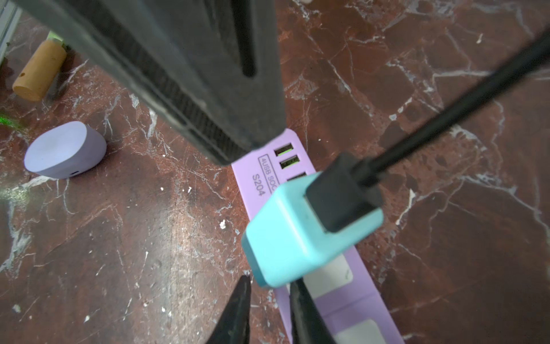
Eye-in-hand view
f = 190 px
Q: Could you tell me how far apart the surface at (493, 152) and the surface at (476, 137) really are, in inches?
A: It comes to 0.5in.
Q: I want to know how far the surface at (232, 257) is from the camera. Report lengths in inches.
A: The camera is 5.5in from the surface at (232, 257).
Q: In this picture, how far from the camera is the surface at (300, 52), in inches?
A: Looks like 7.9in.
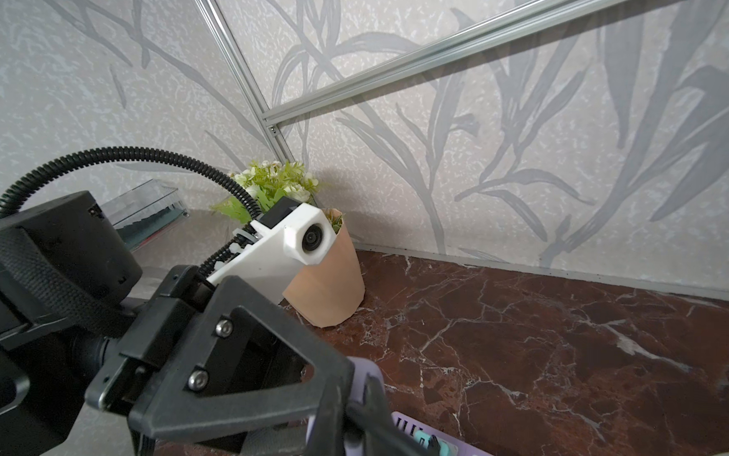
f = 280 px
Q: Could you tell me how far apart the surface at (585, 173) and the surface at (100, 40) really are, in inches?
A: It comes to 33.9in.
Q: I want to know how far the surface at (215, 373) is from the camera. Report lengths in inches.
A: The camera is 4.6in from the surface at (215, 373).
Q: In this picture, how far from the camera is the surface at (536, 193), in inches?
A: Looks like 19.4in.
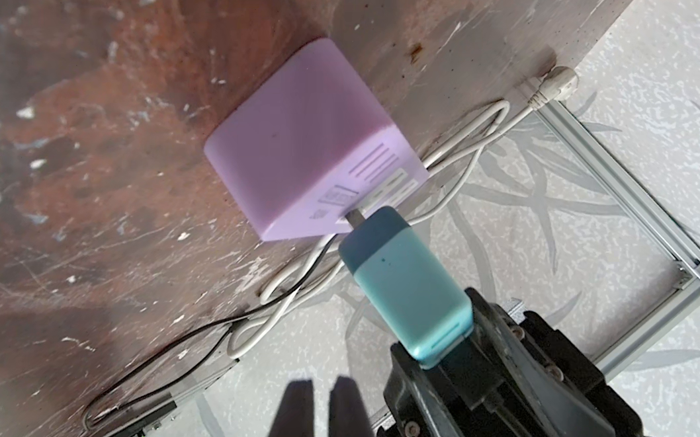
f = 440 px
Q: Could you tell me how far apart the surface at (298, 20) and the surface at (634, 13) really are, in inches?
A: It comes to 23.3in.
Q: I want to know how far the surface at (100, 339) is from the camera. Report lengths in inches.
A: The camera is 8.2in from the surface at (100, 339).
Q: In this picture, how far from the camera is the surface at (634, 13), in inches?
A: Looks like 21.1in.
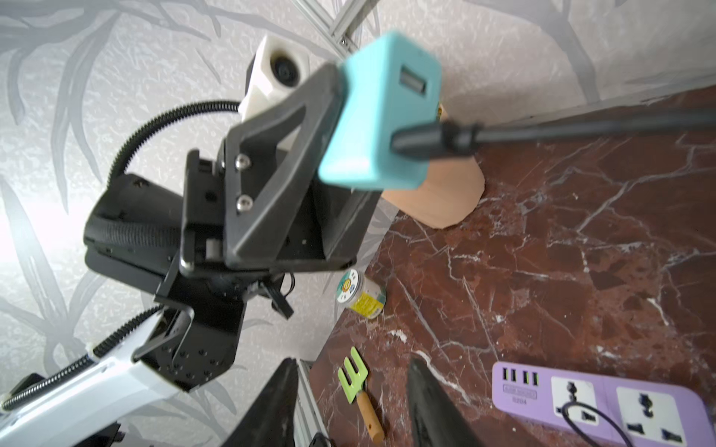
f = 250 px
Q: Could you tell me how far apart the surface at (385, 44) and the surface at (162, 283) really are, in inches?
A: It comes to 8.3in.
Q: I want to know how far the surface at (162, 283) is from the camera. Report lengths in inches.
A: The camera is 7.4in from the surface at (162, 283).
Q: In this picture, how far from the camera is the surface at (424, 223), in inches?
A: Looks like 22.0in.
